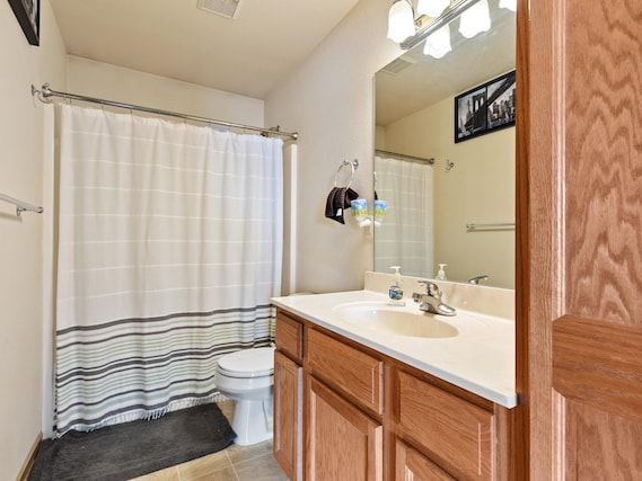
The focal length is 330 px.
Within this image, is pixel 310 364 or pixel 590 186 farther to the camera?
pixel 310 364

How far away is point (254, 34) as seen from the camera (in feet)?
6.94

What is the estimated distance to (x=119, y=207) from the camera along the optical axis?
2056mm

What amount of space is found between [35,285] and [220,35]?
6.00 feet

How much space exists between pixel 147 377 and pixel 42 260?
929 mm

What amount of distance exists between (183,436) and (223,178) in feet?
5.42

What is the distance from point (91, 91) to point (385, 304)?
256 cm

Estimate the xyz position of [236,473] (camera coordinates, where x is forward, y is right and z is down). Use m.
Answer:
(1.61, -0.41, 1.14)

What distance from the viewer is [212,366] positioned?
233 cm

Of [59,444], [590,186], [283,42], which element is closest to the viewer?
[590,186]

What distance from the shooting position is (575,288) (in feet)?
1.62

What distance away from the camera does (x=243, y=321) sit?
7.98ft

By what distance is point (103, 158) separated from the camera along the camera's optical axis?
2.02 m

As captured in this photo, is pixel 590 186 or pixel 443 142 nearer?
pixel 590 186

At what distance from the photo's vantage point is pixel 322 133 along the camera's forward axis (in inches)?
86.4

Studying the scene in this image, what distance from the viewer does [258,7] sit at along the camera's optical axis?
1.88 metres

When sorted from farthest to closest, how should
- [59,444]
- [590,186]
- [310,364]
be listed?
[59,444] > [310,364] > [590,186]

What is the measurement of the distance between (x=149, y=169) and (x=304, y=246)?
115cm

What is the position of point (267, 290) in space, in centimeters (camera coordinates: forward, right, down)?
(252, -41, 38)

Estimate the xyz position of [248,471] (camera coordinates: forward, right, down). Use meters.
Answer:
(1.62, -0.36, 1.14)

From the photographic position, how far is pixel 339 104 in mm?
2015

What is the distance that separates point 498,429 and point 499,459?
5 cm

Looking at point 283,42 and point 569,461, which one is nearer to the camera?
point 569,461
